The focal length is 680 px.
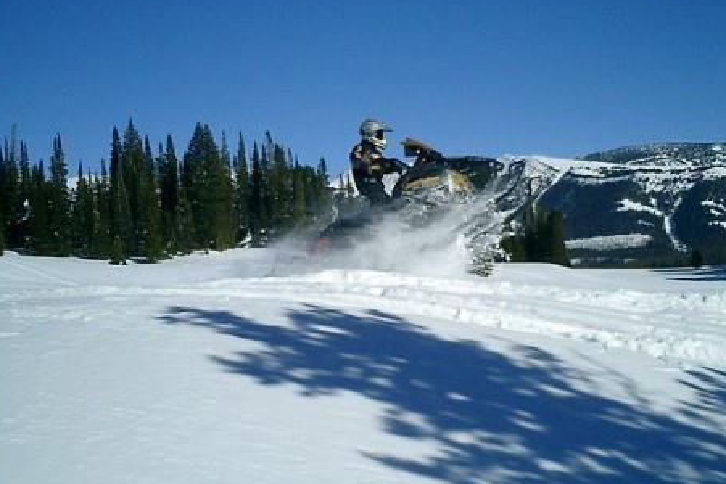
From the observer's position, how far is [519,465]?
4.20 metres

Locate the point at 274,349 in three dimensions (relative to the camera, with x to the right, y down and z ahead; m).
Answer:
(-0.76, 0.93, 5.99)

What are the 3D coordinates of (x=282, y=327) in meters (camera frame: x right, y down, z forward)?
(-0.79, 0.84, 6.79)

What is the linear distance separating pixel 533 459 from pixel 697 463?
119cm

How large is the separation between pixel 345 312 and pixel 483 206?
9.39 meters

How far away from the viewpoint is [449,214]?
640 inches

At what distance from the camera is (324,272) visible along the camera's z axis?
1237 cm

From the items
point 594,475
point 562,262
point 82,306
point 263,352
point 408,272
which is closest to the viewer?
point 594,475

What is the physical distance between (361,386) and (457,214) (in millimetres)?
11407

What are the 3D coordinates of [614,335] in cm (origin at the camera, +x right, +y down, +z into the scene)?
(284, 105, 762)

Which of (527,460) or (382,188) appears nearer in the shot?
(527,460)

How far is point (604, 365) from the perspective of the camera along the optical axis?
6.41 meters

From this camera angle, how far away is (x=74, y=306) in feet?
25.1

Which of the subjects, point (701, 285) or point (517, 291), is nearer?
point (517, 291)

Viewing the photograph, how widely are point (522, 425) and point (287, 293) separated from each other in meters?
5.26

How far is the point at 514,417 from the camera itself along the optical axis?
4.96m

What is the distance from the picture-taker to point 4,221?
191ft

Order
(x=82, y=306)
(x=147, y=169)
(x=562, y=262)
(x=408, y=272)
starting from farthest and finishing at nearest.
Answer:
(x=147, y=169) > (x=562, y=262) > (x=408, y=272) > (x=82, y=306)

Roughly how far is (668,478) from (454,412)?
1.45 meters

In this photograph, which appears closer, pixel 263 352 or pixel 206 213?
pixel 263 352

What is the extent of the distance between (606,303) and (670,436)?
249 inches

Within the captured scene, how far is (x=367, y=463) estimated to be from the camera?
13.0ft

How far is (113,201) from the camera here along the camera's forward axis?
55368mm
